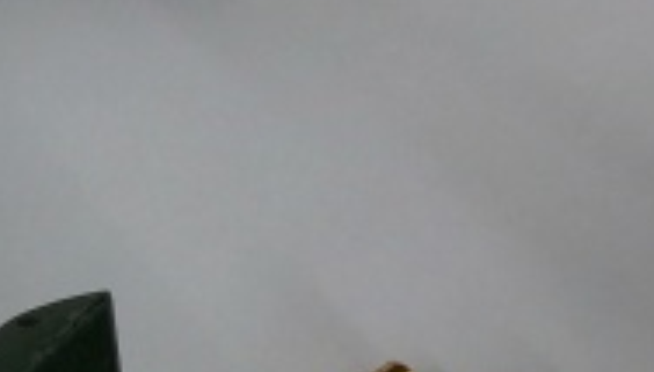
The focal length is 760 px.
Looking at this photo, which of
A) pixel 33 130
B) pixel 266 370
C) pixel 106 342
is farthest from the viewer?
pixel 33 130

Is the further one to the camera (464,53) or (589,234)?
(464,53)

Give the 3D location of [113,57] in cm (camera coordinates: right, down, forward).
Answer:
(-5.3, -3.2, 19.9)

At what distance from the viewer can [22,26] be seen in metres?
0.210

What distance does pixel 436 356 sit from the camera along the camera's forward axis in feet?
0.454

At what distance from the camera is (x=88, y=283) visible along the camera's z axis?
0.515 ft

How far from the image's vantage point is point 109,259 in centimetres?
16.0

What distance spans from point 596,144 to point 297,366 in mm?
82

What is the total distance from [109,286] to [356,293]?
0.166ft

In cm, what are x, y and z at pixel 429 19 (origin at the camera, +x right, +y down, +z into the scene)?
(2.6, -4.1, 19.5)

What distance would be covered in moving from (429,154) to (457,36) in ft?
0.126

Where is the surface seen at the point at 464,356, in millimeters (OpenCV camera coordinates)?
(26, 32, 138)

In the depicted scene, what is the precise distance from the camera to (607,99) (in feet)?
0.566

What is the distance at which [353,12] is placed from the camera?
0.655 feet

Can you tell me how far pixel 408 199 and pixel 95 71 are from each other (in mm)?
88

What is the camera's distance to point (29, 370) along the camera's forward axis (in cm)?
7.2

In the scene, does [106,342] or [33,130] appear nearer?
[106,342]

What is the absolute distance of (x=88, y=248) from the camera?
16.2 centimetres

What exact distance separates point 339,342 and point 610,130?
0.078 metres

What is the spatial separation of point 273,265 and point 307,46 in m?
0.064

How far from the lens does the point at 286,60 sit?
0.627 feet

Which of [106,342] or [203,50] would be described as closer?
[106,342]

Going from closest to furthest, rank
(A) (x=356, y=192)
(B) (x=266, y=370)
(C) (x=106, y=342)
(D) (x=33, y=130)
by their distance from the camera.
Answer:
1. (C) (x=106, y=342)
2. (B) (x=266, y=370)
3. (A) (x=356, y=192)
4. (D) (x=33, y=130)
